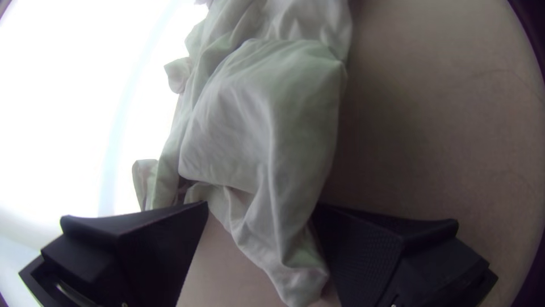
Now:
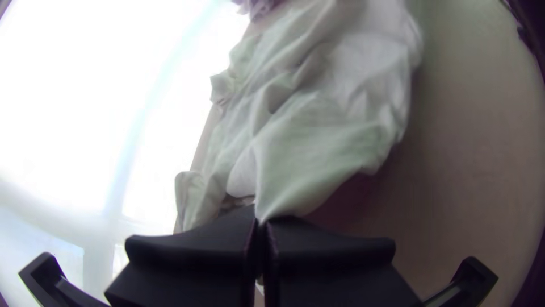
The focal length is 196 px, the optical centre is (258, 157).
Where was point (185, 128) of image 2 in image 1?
[160, 126]
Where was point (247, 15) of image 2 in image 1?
[204, 4]
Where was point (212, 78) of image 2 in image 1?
[166, 66]
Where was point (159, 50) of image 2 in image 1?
[124, 56]
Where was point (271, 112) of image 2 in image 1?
[209, 75]
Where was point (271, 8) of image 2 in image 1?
out of view
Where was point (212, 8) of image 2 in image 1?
[172, 6]
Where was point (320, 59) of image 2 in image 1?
[255, 10]
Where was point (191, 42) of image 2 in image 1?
[155, 42]
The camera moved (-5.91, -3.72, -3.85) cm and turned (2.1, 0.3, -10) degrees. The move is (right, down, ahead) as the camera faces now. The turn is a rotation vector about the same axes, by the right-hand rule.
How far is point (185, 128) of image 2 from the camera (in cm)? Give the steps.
In image 1: (160, 126)
Lens distortion: too large to triangulate
Depth by eye ≈ 61.5 cm
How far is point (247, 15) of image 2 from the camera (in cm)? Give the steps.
In image 1: (204, 4)
Lens distortion: too large to triangulate
Depth by eye ≈ 60.8 cm
